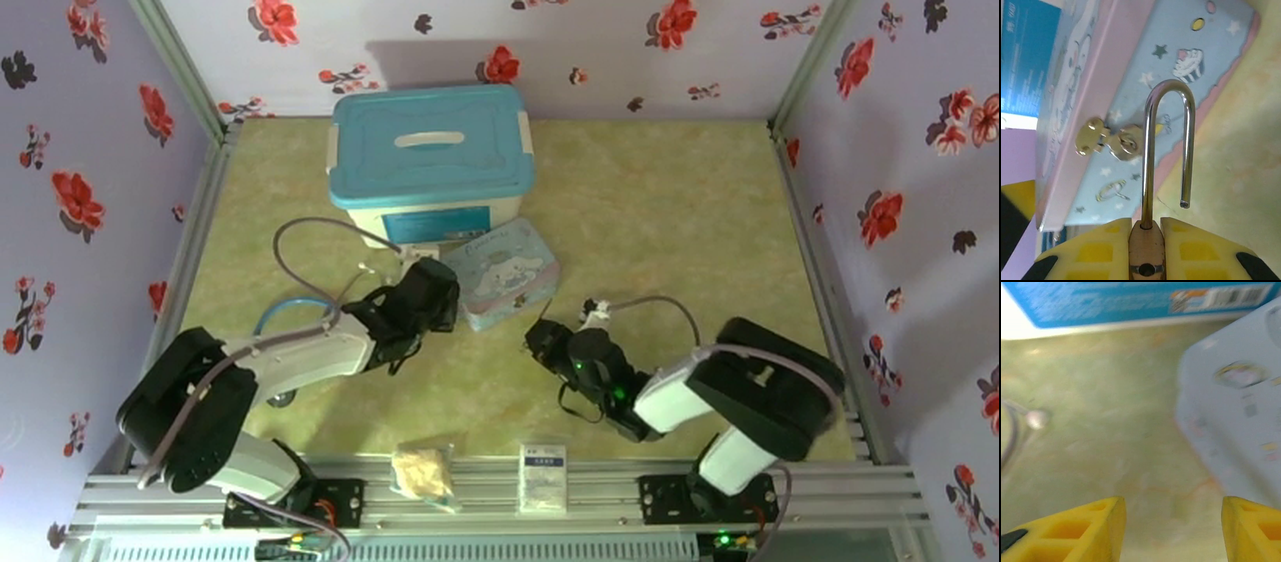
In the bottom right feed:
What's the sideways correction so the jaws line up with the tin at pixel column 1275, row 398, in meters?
0.044 right
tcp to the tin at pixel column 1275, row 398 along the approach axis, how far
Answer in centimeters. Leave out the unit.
2.4
